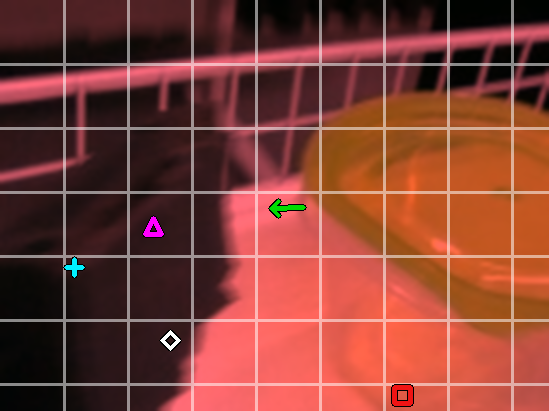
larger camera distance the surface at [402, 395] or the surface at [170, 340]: The surface at [402, 395]
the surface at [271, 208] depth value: 28.3 cm
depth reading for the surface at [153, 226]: 7.8 cm
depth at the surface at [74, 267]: 6.7 cm
